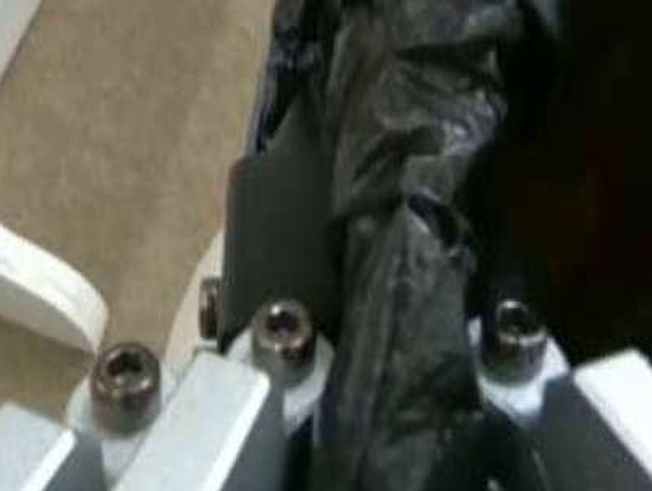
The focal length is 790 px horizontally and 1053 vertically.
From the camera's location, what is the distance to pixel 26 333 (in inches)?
21.19

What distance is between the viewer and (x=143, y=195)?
23.60 inches

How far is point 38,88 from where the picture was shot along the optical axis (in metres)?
0.610

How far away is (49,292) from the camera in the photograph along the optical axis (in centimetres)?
50.4

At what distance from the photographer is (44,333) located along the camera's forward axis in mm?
536

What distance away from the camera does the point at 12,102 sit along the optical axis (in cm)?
60.0

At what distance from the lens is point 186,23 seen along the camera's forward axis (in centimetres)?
66.8

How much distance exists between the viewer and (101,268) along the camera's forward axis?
1.869ft

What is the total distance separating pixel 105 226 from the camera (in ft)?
1.912
